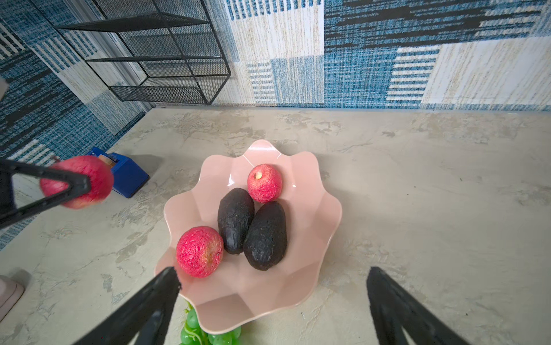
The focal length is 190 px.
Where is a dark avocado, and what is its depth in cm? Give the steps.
Location: (265, 246)
Edge pixels: (257, 268), (279, 204)
Span in pixels = √((279 - 257)² + (268 - 204)²) = 68 px
Real span ≈ 8.6 cm
Distance = focal length × real span / span in pixels = 190 × 8.6 / 68 = 24.0 cm
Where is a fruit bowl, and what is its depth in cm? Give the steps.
Location: (240, 293)
Edge pixels: (155, 268), (336, 198)
Span in pixels = √((336 - 155)² + (268 - 198)²) = 194 px
Real span ≈ 23.9 cm
Distance = focal length × real span / span in pixels = 190 × 23.9 / 194 = 23.4 cm
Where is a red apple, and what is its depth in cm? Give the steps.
Location: (265, 183)
Edge pixels: (264, 164), (265, 202)
Span in pixels = √((265 - 264)² + (202 - 164)²) = 38 px
Real span ≈ 5.5 cm
Distance = focal length × real span / span in pixels = 190 × 5.5 / 38 = 27.5 cm
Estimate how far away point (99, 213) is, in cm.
41.5
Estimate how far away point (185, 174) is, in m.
0.433
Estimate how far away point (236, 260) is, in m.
0.279
